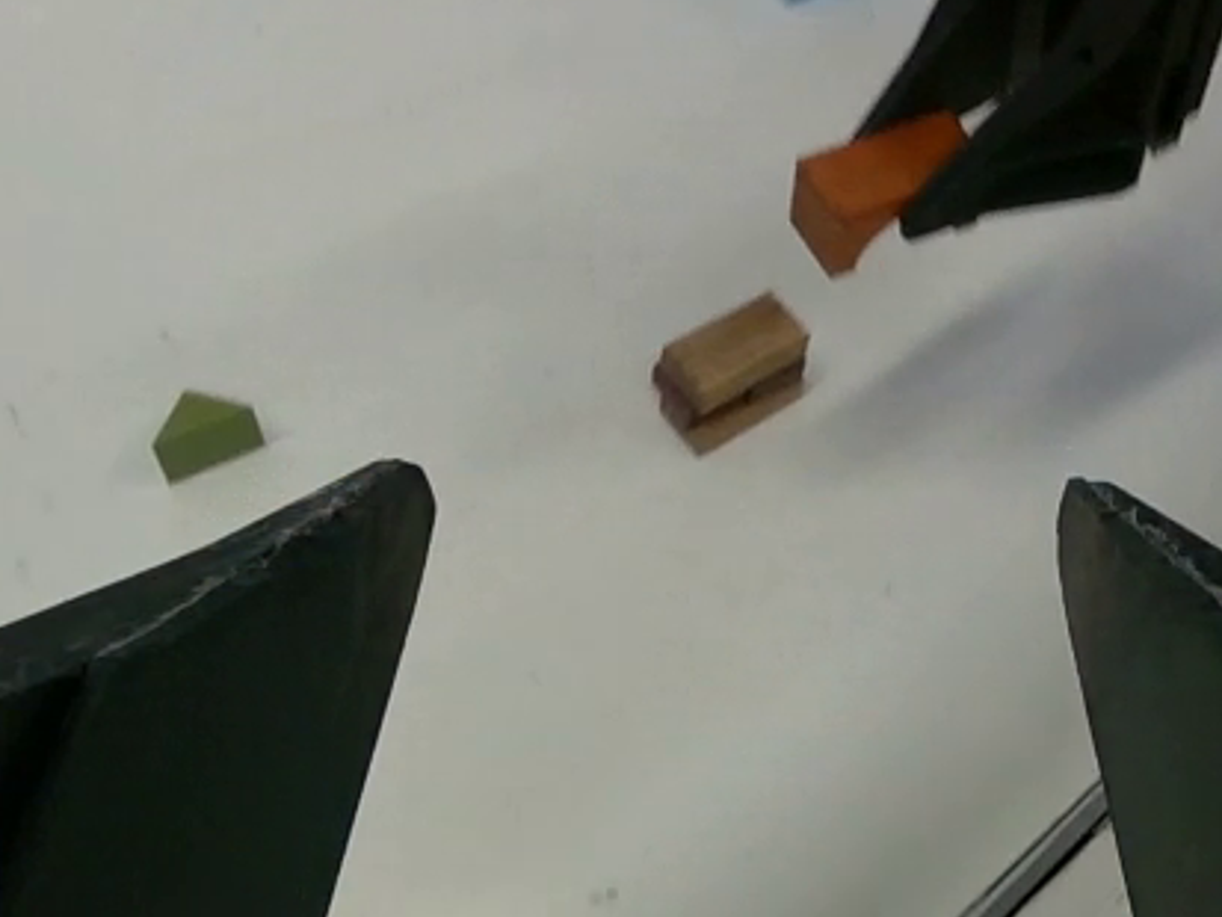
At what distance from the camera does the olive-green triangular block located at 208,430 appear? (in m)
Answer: 0.450 meters.
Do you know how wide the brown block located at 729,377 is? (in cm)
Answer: 7.0 centimeters.
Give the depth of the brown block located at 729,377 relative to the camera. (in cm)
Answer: 48.0 centimeters.
